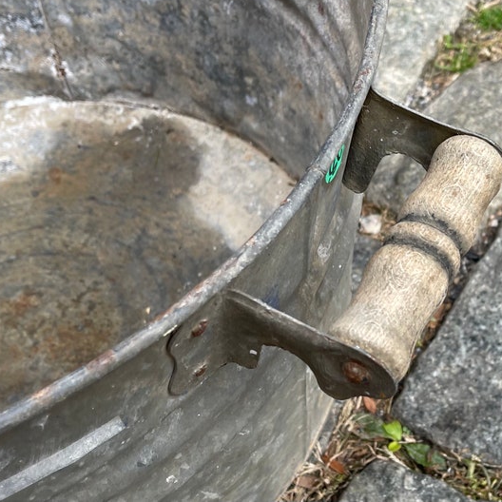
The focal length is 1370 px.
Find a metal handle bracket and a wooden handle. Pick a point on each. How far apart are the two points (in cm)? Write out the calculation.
Metal handle bracket: pixel (271, 328), depth ≈ 46.9 cm
Wooden handle: pixel (422, 255), depth ≈ 48.9 cm
Offset in the image plane ≈ 6.0 cm
Depth offset = 48.9 - 46.9 = 2.0 cm
Distance = √(offset in the image plane² + depth offset²) = √(6.0² + 2.0²) = 6.3 cm
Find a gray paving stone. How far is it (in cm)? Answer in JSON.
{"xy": [484, 113], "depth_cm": 74.6}
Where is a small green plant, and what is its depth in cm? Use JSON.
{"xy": [402, 441], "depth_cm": 65.0}
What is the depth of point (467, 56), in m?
0.780
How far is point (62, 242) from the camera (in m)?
0.727
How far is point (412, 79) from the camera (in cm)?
77.0
